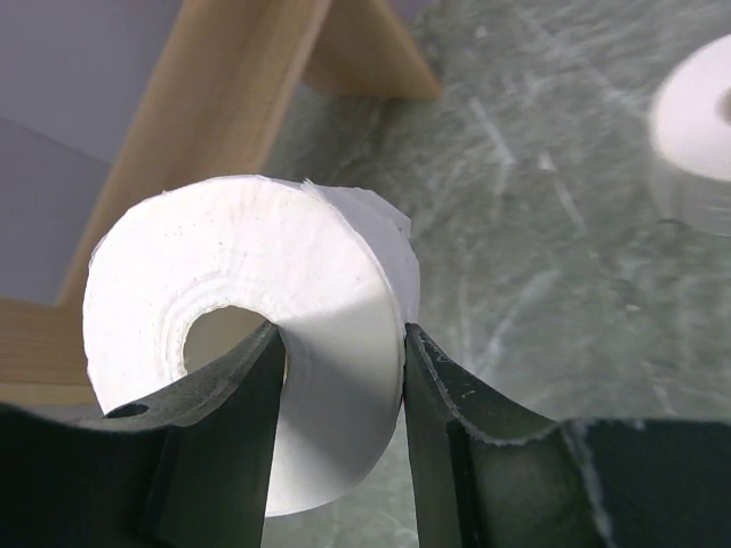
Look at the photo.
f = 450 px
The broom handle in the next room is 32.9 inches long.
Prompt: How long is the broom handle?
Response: The broom handle is 32.9 inches long.

Prompt: How far off is the point at <21, 321> from whoever took this picture, in cm? Use a full sentence.
Response: The range from the camera to the point at <21, 321> is 33.0 centimetres.

Prompt: Tell me whether the point at <466, 311> is closer to the camera than the point at <380, 441>.
Response: No

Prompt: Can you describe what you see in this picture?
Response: My dark gripper fingers are holding a white paper roll above a mottled grey-green surface, with another white roll off to the right and a light wooden structure on the left.

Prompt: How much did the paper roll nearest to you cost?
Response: I can't tell the price of the roll from a photo.

Prompt: The bare white roll at <229, 268> is how far from the camera, in cm? Use a full sentence.
Response: The estimated depth of the bare white roll at <229, 268> from the camera is 13.5 centimetres.

Prompt: How far into the scene is the point at <519, 260>, counting from the camera, in cm? Use a full sentence.
Response: The point at <519, 260> lies at roughly 43.5 centimetres from the camera.

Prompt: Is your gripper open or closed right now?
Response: Closed around a white roll.

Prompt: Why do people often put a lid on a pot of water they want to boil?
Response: A lid keeps the heat in, so the water boils faster.

